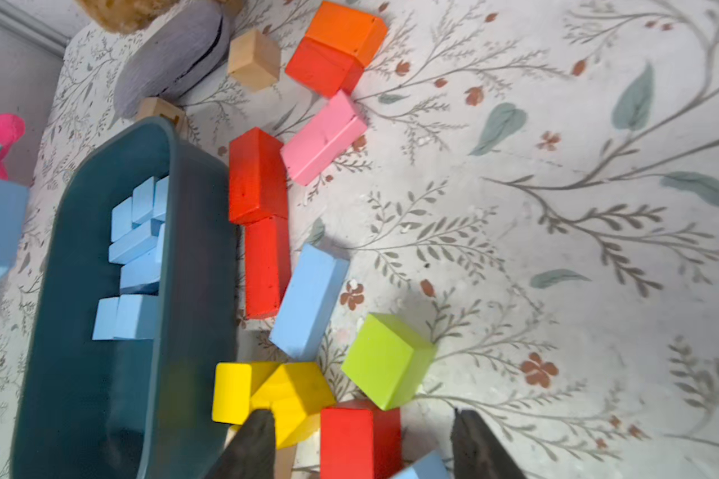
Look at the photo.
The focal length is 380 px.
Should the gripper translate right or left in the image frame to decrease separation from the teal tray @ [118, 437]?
Left
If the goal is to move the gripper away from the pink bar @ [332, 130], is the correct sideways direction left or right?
Right
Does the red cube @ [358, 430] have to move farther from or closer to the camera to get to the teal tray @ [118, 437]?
Farther
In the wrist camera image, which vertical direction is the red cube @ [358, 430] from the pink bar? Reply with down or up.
Down
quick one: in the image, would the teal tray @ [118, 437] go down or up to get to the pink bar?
Up
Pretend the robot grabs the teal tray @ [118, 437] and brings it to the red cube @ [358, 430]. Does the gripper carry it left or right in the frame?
Right
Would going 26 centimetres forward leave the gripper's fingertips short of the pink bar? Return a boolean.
False
